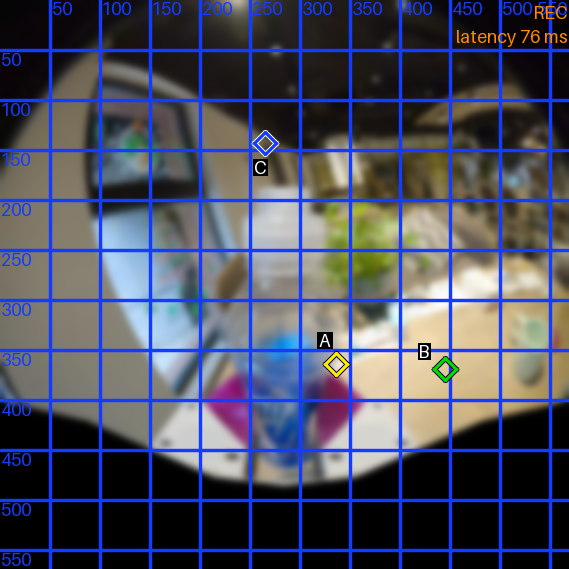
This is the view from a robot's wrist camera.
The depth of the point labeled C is 3.43 m.
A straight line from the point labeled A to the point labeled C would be 4.06 m long.
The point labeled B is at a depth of 0.31 m.
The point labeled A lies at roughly 0.43 m from the camera.
